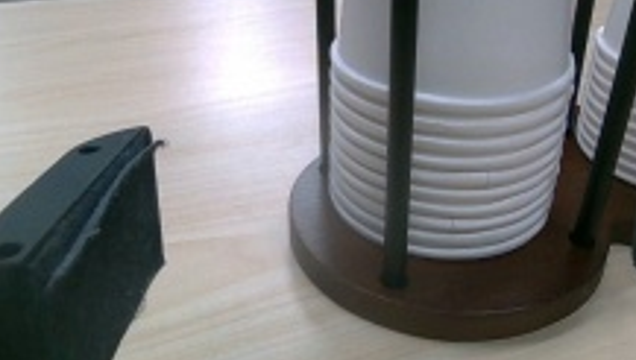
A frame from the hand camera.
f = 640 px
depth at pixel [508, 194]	18.6cm
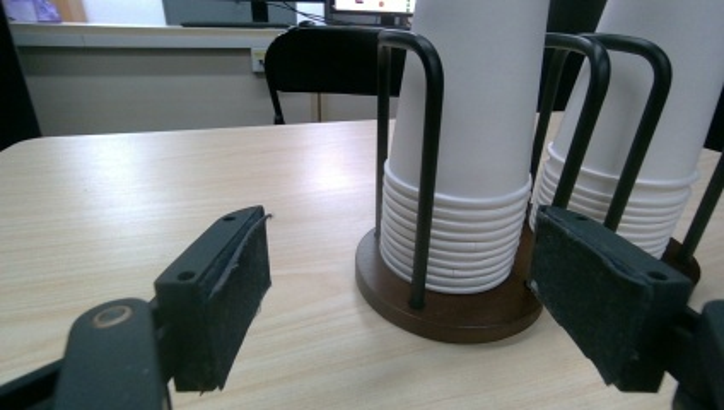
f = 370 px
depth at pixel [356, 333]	17.9cm
